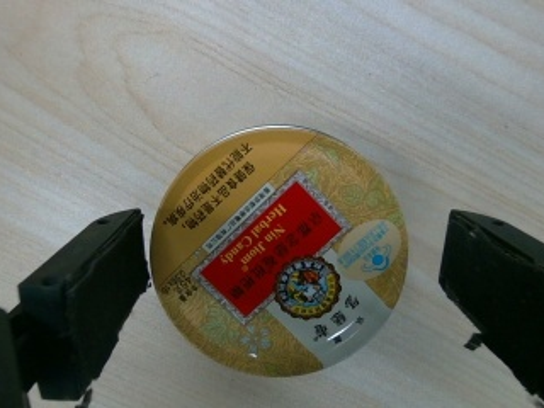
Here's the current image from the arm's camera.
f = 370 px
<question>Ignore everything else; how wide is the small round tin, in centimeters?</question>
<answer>6.9cm</answer>
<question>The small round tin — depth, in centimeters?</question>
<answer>9.9cm</answer>
